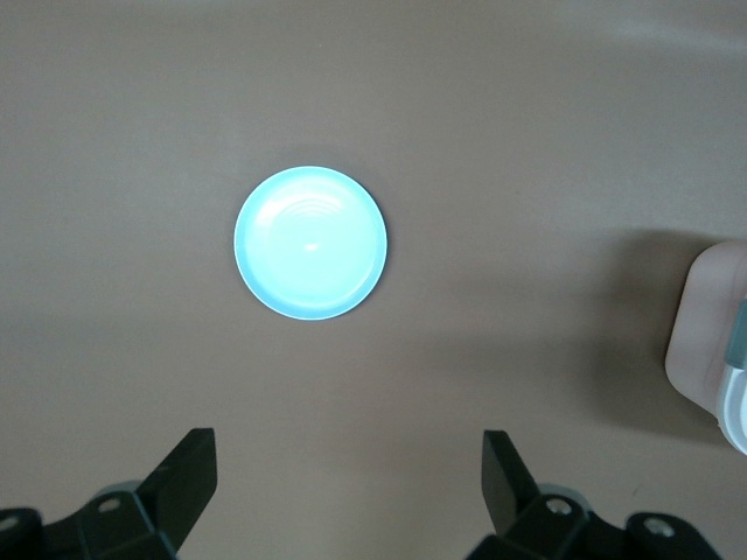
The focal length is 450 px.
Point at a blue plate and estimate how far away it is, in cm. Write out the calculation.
Location: (309, 238)
Edges: (311, 167), (311, 319)
Size in pixels = 319 - 167 = 152 px
Real size ≈ 18.4 cm
Distance = focal length * real size / size in pixels = 450 * 18.4 / 152 = 54.5 cm
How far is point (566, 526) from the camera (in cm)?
9.8
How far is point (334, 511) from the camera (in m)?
0.604
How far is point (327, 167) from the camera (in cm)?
55.2
